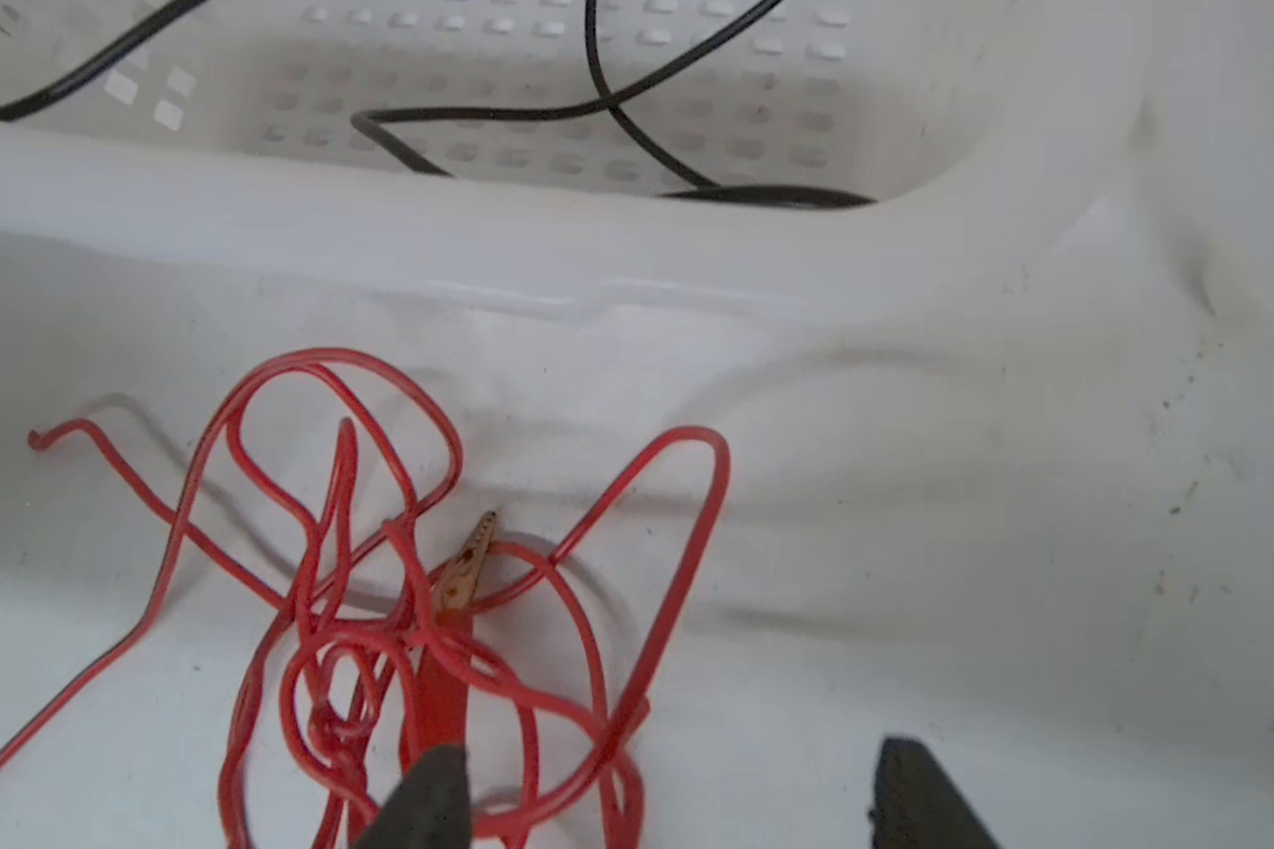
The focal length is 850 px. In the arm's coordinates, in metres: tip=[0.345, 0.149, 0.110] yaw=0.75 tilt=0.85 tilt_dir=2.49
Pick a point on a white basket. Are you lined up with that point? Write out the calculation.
White basket: at (982, 145)
Going straight down, the gripper lands at: (747, 726)
Offset right in the image ≈ 0.042 m
Offset up in the image ≈ 0.067 m
Image right, in the arm's axes = (cos(yaw), sin(yaw)) = (cos(0.75), sin(0.75)) = (0.732, 0.682)
Image up, in the arm's axes = (-sin(yaw), cos(yaw)) = (-0.682, 0.732)
Move = offset right × image right + offset up × image up = 0.042 × (0.732, 0.682) + 0.067 × (-0.682, 0.732) = (-0.015, 0.078) m
New position = tip + move = (0.345, 0.149) + (-0.015, 0.078) = (0.330, 0.227) m
Distance to move = √((-0.015)² + 0.078²) = 0.079 m
Lined up (within 0.02 m)? 0.079 ≥ 0.02, so no
